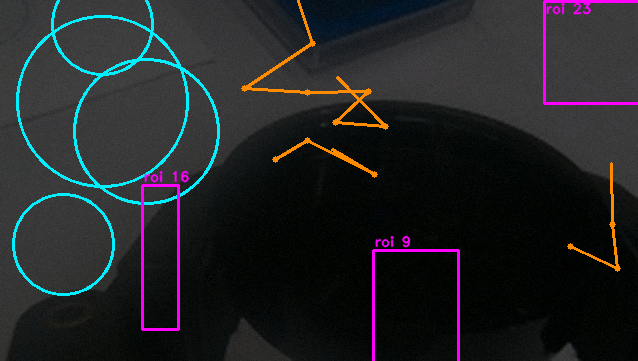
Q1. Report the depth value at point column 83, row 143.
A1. 18.2 centimetres

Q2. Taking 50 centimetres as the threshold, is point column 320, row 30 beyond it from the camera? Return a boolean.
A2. False

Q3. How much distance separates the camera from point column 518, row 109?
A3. 22.2 centimetres

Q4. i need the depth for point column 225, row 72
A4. 20.9 centimetres

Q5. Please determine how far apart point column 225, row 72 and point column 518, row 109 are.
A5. 11.3 centimetres

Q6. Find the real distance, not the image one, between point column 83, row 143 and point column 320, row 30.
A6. 8.9 centimetres

